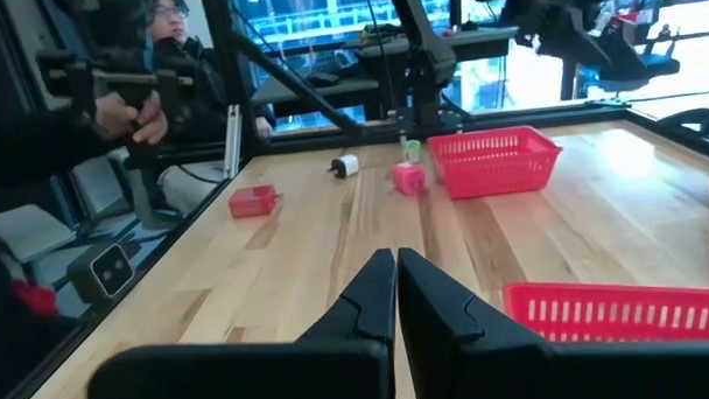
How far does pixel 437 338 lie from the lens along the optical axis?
0.218 feet

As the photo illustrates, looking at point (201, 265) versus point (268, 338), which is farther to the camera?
point (201, 265)

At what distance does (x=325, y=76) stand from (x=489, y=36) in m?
0.485

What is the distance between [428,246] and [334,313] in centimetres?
35.3

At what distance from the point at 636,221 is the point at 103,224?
315.9 cm

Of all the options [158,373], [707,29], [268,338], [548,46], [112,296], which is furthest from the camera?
[707,29]

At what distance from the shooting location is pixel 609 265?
339 mm

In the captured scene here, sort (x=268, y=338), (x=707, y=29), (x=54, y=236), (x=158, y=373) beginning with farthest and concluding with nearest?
(x=707, y=29) → (x=54, y=236) → (x=268, y=338) → (x=158, y=373)

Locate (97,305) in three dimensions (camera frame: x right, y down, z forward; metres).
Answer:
(-0.254, 0.104, 0.378)

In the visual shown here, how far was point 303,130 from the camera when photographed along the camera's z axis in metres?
0.861

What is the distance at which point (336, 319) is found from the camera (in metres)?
0.065

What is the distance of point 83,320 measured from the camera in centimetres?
36.6

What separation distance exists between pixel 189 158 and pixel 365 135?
37.9cm

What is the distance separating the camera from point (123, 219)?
2789 mm

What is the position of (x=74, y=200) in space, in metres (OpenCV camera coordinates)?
(-1.939, 0.004, 2.644)

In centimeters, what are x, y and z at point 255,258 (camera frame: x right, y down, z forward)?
(-11.2, 6.7, 43.4)

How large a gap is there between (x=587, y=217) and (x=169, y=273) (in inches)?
18.66

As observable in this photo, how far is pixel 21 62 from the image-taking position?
2.064 meters

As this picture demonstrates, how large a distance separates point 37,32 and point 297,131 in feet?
7.089

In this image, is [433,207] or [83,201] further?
[83,201]

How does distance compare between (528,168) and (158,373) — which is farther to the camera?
(528,168)

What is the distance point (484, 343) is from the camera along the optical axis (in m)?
0.056

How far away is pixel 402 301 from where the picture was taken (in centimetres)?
8.9
